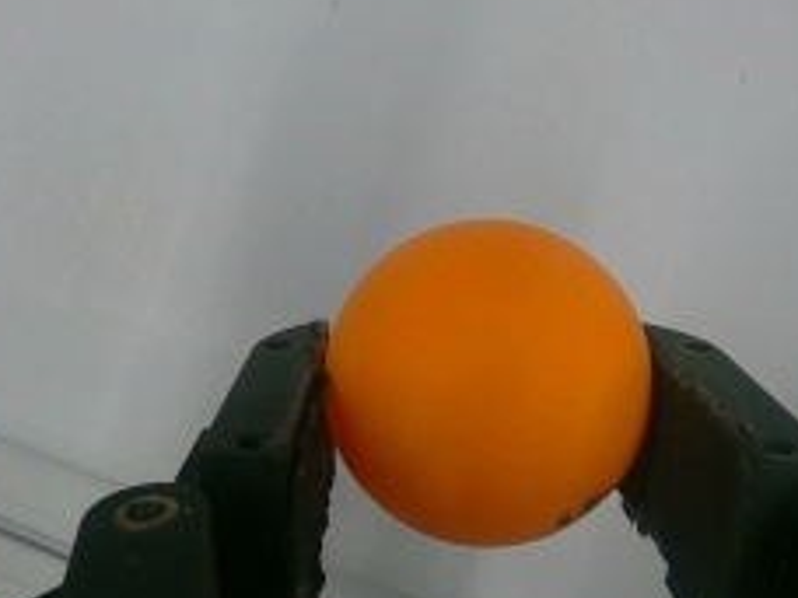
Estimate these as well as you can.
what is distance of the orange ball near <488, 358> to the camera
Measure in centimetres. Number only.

7.5

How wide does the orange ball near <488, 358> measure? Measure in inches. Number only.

1.4

